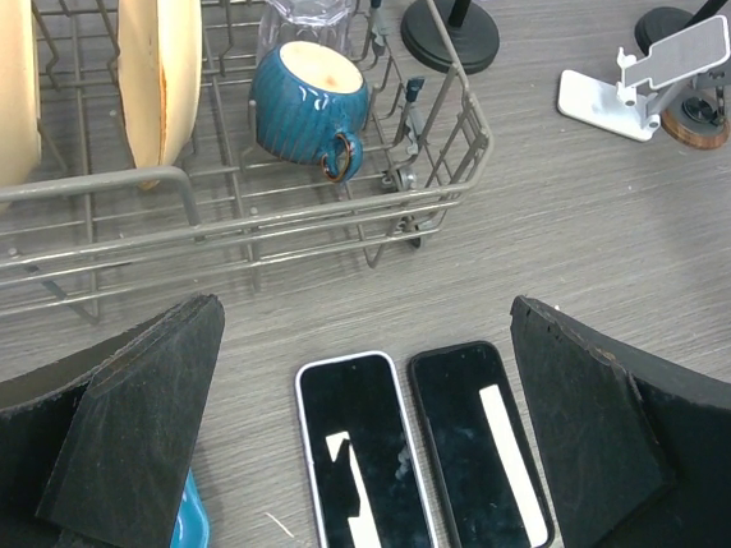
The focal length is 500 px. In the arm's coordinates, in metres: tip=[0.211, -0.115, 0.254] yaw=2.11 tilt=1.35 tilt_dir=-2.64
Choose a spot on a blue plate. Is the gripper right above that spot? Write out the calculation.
Blue plate: pixel (192, 529)
Where the gripper would land: (312, 418)
Error right in the image ≈ -0.071 m
Error up in the image ≈ -0.068 m
Image right, in the arm's axes = (cos(yaw), sin(yaw)) = (cos(2.11), sin(2.11)) = (-0.513, 0.858)
Image up, in the arm's axes = (-sin(yaw), cos(yaw)) = (-0.858, -0.513)
Move = error right * image right + error up * image up = -0.071 * (-0.513, 0.858) + (-0.068) * (-0.858, -0.513) = (0.095, -0.026) m
Goal = tip + move = (0.211, -0.115) + (0.095, -0.026) = (0.306, -0.141) m
Length of the move = sqrt(0.095^2 + (-0.026)^2) = 0.098 m
Lined up (within 0.02 m)? 0.098 >= 0.02, so no
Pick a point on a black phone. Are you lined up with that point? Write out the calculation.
Black phone: pixel (487, 480)
Where the gripper would land: (312, 418)
Error right in the image ≈ 0.126 m
Error up in the image ≈ -0.040 m
Image right, in the arm's axes = (cos(yaw), sin(yaw)) = (cos(2.11), sin(2.11)) = (-0.513, 0.858)
Image up, in the arm's axes = (-sin(yaw), cos(yaw)) = (-0.858, -0.513)
Move = error right * image right + error up * image up = 0.126 * (-0.513, 0.858) + (-0.040) * (-0.858, -0.513) = (-0.030, 0.129) m
Goal = tip + move = (0.211, -0.115) + (-0.030, 0.129) = (0.181, 0.014) m
Length of the move = sqrt((-0.030)^2 + 0.129^2) = 0.132 m
Lined up (within 0.02 m)? 0.132 >= 0.02, so no
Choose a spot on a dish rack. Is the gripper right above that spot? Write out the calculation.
Dish rack: pixel (201, 240)
Where the gripper would land: (312, 418)
Error right in the image ≈ -0.070 m
Error up in the image ≈ 0.070 m
Image right, in the arm's axes = (cos(yaw), sin(yaw)) = (cos(2.11), sin(2.11)) = (-0.513, 0.858)
Image up, in the arm's axes = (-sin(yaw), cos(yaw)) = (-0.858, -0.513)
Move = error right * image right + error up * image up = -0.070 * (-0.513, 0.858) + 0.070 * (-0.858, -0.513) = (-0.024, -0.096) m
Goal = tip + move = (0.211, -0.115) + (-0.024, -0.096) = (0.187, -0.211) m
Length of the move = sqrt((-0.024)^2 + (-0.096)^2) = 0.099 m
Lined up (within 0.02 m)? 0.099 >= 0.02, so no
